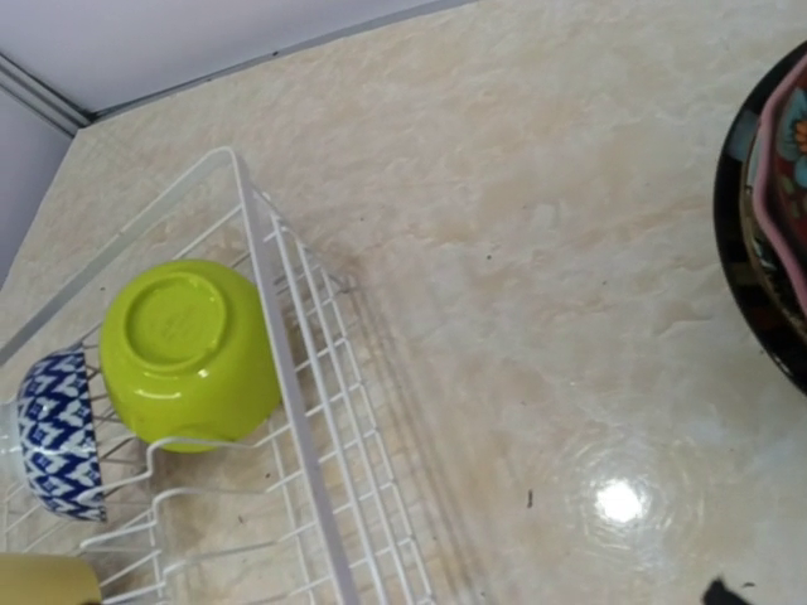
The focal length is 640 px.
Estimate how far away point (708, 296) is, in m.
0.28
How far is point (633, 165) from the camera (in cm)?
33.2
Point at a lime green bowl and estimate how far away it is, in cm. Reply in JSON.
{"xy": [183, 347], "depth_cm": 32.0}
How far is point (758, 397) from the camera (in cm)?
25.1
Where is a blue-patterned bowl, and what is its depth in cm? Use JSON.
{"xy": [54, 412], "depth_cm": 33.1}
